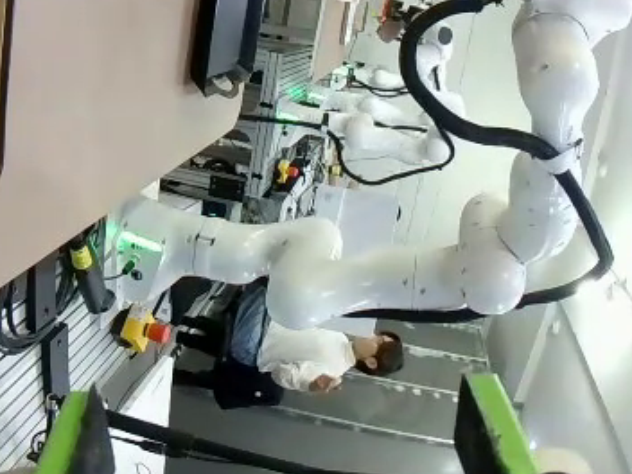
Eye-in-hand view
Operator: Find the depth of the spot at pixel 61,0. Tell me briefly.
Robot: Maybe 1.6 ft.
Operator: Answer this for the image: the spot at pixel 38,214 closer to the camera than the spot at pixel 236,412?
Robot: yes
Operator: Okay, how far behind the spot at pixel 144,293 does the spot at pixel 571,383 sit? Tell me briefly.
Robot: Depth difference is 9.0 ft.
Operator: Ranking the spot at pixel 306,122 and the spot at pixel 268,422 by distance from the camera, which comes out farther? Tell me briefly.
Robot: The spot at pixel 268,422 is further away.
